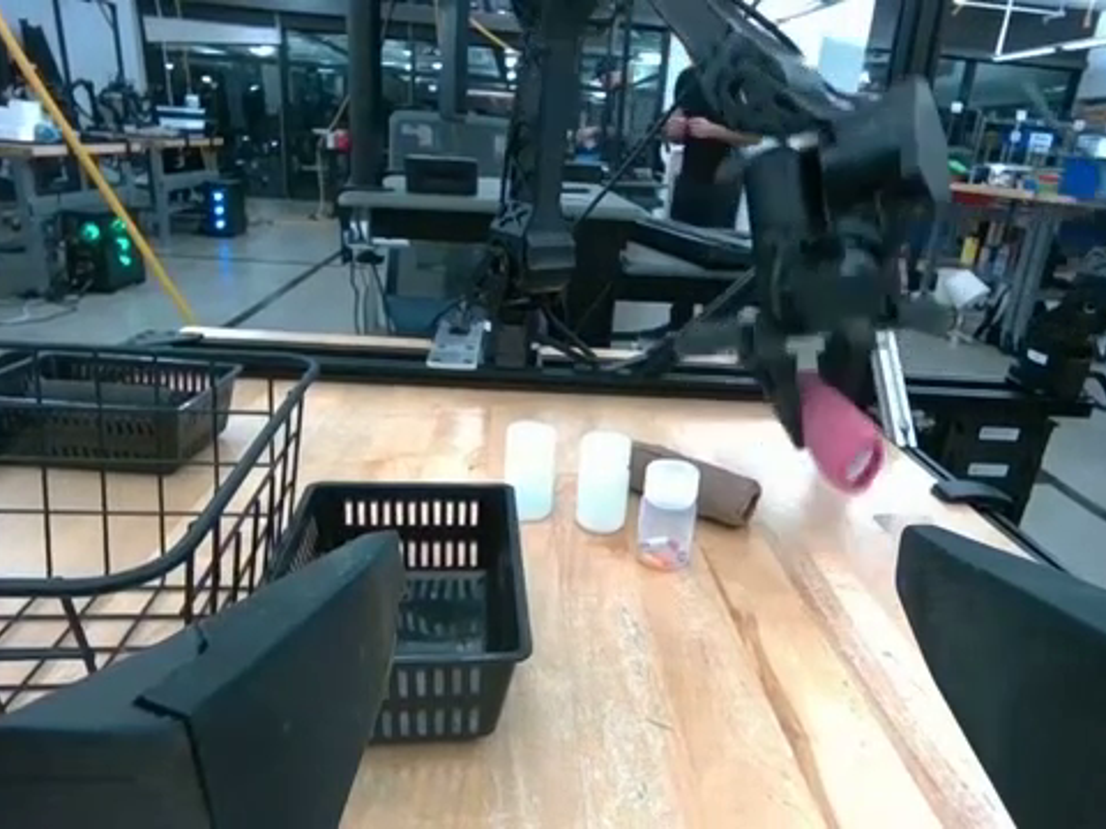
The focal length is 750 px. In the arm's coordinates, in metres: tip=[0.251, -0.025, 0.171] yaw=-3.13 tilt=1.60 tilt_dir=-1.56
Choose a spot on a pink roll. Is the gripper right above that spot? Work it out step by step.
Pink roll: pixel (842, 438)
Where the gripper would land: below the picture
Gap right in the picture ≈ 0.171 m
Gap up in the picture ≈ 0.376 m
Picture right, in the arm's axes = (cos(yaw), sin(yaw)) = (cos(-3.13), sin(-3.13)) = (-1.000, -0.012)
Picture up, in the arm's axes = (-sin(yaw), cos(yaw)) = (0.012, -1.000)
Move = gap right × picture right + gap up × picture up = 0.171 × (-1.000, -0.012) + 0.376 × (0.012, -1.000) = (-0.166, -0.378) m
Goal = tip + move = (0.251, -0.025) + (-0.166, -0.378) = (0.085, -0.403) m
Length of the move = √((-0.166)² + (-0.378)²) = 0.413 m
Lined up (within 0.02 m)? 0.413 ≥ 0.02, so no
